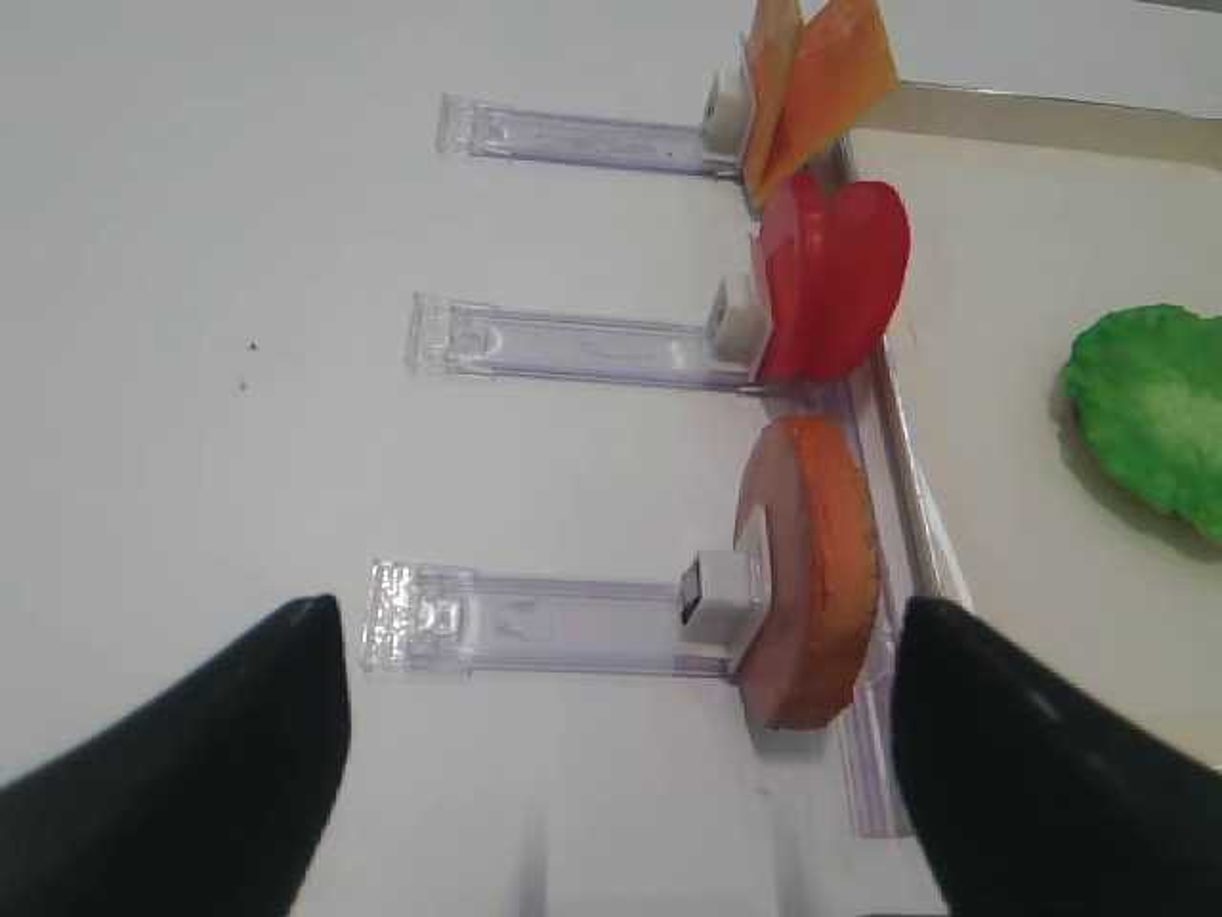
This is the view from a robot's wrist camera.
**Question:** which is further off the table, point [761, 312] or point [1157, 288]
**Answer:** It's point [761, 312].

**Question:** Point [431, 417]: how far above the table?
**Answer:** It's 0.0 cm up.

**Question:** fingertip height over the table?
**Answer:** The drop is 19.4 cm.

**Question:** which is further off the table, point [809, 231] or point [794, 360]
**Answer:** It's point [809, 231].

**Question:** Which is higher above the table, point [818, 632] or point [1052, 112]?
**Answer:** Point [818, 632] is higher.

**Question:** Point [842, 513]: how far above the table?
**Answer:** Its height is 9.3 cm.

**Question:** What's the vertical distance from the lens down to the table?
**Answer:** It's 30.8 cm up.

